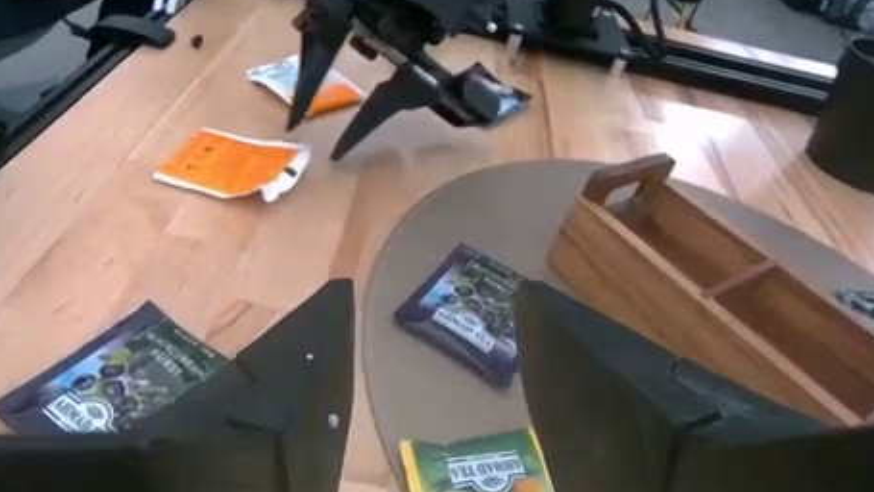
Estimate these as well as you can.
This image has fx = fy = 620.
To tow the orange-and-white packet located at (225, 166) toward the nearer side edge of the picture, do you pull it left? yes
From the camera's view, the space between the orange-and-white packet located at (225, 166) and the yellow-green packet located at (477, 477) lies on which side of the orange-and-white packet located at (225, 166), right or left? right
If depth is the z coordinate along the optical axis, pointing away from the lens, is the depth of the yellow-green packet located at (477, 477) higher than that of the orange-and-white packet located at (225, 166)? no
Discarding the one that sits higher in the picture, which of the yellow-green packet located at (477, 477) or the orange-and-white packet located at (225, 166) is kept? the yellow-green packet
